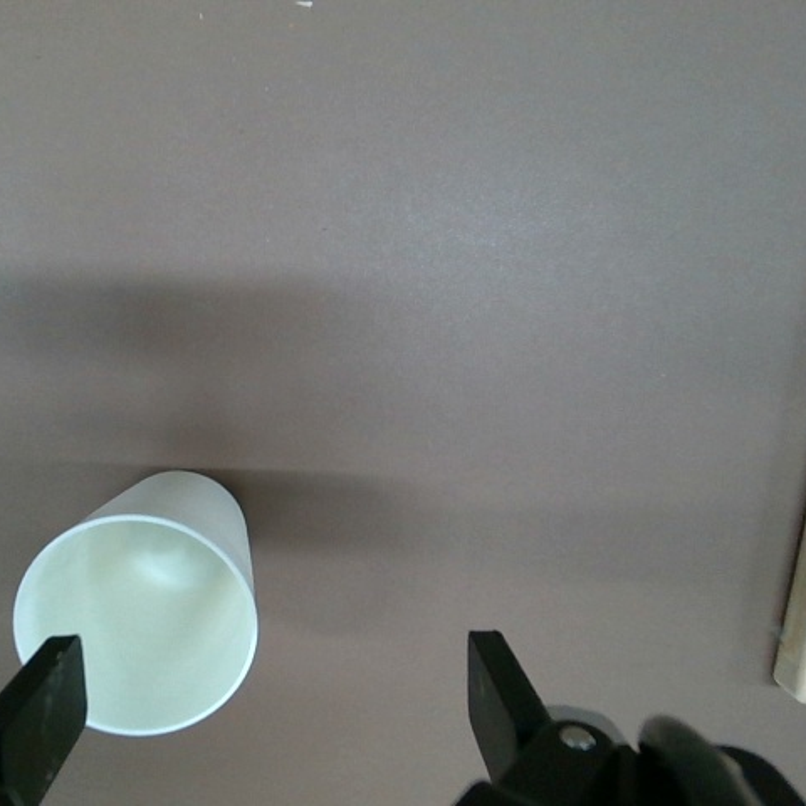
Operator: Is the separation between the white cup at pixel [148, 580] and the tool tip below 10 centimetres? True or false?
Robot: False
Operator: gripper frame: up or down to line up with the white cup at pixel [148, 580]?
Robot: Down
